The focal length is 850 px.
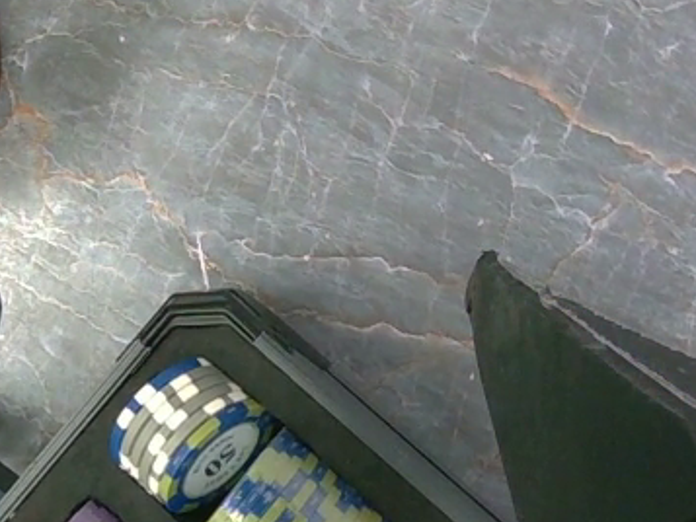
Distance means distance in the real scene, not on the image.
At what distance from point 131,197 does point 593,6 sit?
17.2 cm

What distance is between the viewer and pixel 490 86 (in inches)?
11.49

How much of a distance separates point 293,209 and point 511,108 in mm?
82

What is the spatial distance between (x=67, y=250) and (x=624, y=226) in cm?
19.1

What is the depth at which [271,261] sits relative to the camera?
11.54 inches

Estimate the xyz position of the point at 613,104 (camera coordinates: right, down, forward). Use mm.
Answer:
(88, -53, 291)

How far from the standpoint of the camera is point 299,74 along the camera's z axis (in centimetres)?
29.3

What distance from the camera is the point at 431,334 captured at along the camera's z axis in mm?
292

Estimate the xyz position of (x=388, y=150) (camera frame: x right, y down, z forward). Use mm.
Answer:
(13, -38, 293)

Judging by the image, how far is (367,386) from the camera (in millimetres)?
293

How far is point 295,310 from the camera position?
0.962 ft

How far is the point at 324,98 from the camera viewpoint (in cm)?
29.3

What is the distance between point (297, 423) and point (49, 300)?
0.362ft

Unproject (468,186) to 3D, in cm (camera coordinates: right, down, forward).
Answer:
(4.0, -2.6, 29.2)

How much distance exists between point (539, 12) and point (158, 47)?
13.3 cm

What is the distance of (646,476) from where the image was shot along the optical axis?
0.305 feet

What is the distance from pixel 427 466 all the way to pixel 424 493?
1.8 cm

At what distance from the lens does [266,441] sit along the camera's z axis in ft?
0.812
